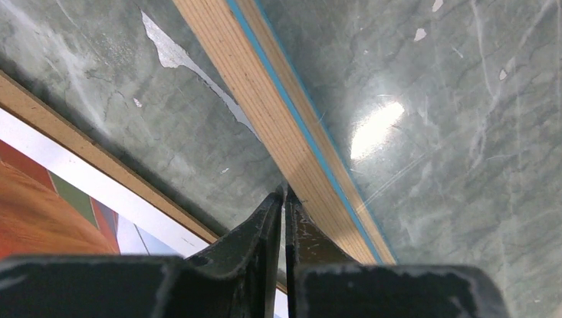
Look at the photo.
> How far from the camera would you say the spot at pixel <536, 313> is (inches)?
approximately 6.8 in
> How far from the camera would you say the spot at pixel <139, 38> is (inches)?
approximately 4.9 in
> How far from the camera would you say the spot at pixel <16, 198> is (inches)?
approximately 6.0 in
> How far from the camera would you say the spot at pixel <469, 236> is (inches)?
approximately 6.0 in
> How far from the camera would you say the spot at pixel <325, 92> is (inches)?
approximately 5.0 in
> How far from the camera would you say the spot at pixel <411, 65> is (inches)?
approximately 4.7 in
